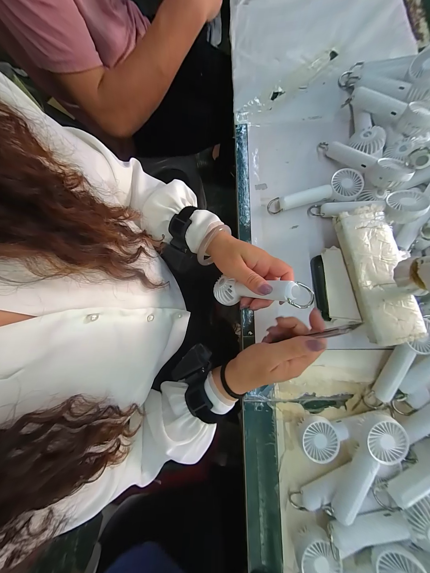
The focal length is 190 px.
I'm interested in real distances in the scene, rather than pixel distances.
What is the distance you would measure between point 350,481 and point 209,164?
1422mm

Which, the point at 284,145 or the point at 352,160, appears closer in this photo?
the point at 352,160

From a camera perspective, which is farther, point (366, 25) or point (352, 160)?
point (366, 25)

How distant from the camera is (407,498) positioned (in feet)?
0.793

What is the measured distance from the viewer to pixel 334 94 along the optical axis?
15.75 inches

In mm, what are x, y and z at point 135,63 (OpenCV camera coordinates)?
(-148, -413, 348)

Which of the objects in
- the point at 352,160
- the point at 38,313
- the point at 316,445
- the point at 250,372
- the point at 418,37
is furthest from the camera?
the point at 418,37

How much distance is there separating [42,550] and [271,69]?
2.044 m

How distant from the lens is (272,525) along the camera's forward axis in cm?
28.3

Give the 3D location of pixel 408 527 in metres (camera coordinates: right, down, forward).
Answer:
(0.245, 0.306, 0.239)

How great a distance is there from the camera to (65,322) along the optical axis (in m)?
0.165

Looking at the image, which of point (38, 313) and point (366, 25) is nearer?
point (38, 313)

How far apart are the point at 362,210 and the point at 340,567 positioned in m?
0.500

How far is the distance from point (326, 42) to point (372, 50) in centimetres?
10.9

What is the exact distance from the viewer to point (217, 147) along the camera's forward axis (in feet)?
3.532

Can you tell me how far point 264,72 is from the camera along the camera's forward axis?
40.7 centimetres

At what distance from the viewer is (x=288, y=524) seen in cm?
28.0

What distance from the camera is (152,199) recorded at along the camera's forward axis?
0.290 metres

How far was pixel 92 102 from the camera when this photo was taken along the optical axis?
14.27 inches

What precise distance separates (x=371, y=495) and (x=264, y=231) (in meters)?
0.435

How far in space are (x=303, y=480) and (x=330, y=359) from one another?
0.606 feet

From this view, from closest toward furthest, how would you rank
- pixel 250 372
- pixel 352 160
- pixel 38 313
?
pixel 38 313
pixel 250 372
pixel 352 160

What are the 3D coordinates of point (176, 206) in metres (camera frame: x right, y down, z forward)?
(-0.060, -0.124, 0.292)
